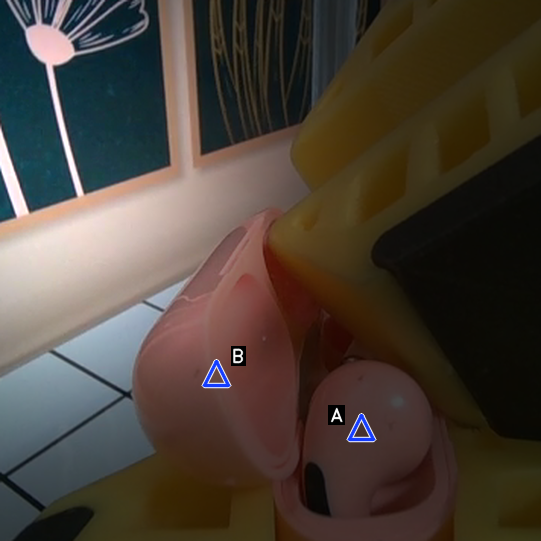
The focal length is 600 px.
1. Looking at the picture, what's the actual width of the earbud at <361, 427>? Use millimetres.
About 16 mm.
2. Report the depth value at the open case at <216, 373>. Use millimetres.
About 67 mm.
